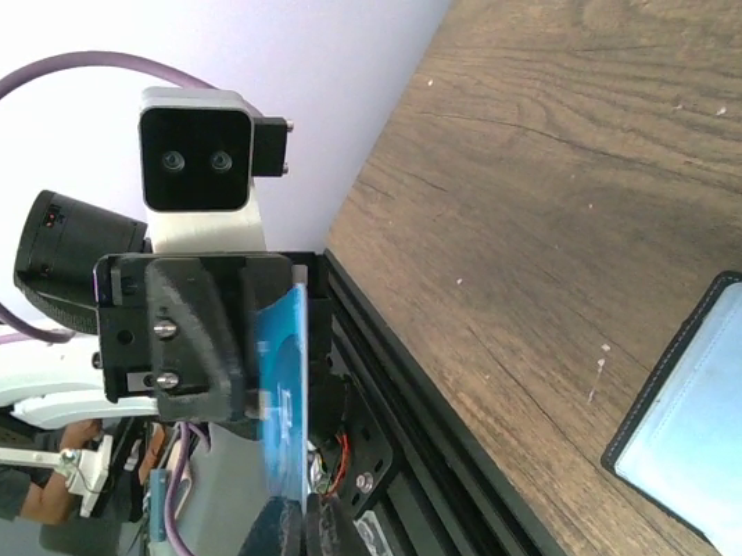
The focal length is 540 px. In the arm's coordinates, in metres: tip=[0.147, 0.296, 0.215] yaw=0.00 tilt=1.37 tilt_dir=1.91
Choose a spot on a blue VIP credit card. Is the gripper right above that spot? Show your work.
Blue VIP credit card: pixel (280, 329)
Spot straight below the gripper: right of the image
Gap right in the image ≈ -0.004 m
Gap up in the image ≈ 0.049 m
Image right, in the arm's axes = (cos(yaw), sin(yaw)) = (cos(0.00), sin(0.00)) = (1.000, 0.000)
Image up, in the arm's axes = (-sin(yaw), cos(yaw)) = (0.000, 1.000)
Move = gap right · image right + gap up · image up = -0.004 · (1.000, 0.000) + 0.049 · (0.000, 1.000) = (-0.004, 0.049) m
New position = tip + move = (0.147, 0.296) + (-0.004, 0.049) = (0.143, 0.345) m
Distance to move = √((-0.004)² + 0.049²) = 0.049 m
Lined up (within 0.02 m)? 0.049 ≥ 0.02, so no
